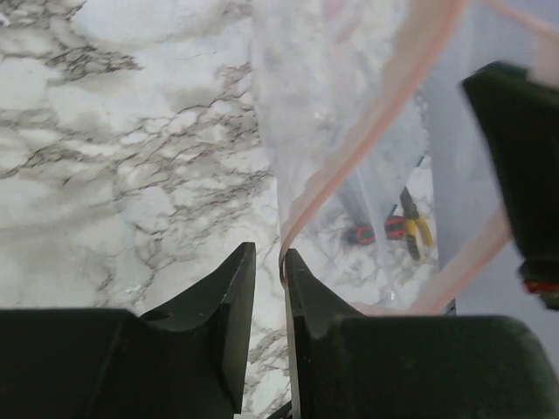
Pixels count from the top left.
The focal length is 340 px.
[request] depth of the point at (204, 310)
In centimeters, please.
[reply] 7.9cm
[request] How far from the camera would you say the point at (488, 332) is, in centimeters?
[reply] 3.3cm
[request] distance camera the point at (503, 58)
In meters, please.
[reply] 0.582m
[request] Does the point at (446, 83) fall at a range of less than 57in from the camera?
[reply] Yes
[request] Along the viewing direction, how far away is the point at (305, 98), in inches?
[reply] 16.9in
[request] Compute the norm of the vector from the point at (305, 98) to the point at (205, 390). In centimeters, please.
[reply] 40.9cm
